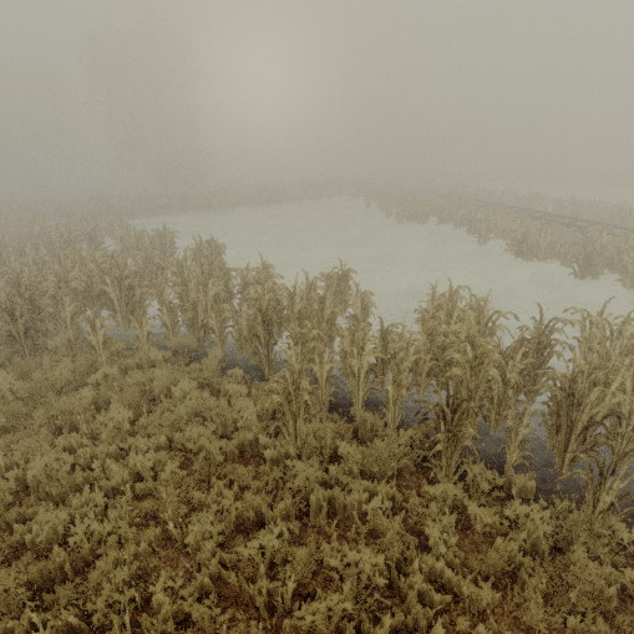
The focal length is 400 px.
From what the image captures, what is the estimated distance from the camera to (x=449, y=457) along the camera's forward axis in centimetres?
557

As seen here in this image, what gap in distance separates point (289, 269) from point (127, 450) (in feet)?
42.1

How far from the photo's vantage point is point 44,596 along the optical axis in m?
4.30

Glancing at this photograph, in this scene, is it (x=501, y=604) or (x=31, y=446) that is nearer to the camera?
(x=501, y=604)

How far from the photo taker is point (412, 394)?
8.29 m

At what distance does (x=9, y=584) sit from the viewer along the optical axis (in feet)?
13.5

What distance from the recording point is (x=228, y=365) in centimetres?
953

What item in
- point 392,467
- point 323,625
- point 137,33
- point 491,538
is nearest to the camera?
point 323,625

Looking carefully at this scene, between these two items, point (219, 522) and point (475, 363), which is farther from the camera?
point (475, 363)

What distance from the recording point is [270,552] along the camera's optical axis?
4901 mm

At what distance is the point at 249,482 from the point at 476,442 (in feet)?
12.6

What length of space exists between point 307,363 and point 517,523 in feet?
13.7

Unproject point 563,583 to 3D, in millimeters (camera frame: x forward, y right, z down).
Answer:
(4208, 2574, 2785)

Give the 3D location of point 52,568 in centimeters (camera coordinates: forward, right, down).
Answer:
(455, -302, 288)

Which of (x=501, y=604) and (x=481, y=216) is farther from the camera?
(x=481, y=216)

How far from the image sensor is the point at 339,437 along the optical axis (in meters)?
6.43

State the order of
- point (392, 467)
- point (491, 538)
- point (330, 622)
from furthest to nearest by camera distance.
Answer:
1. point (392, 467)
2. point (491, 538)
3. point (330, 622)

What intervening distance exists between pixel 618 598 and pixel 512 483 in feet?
5.16

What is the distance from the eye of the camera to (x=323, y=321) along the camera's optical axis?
984 centimetres
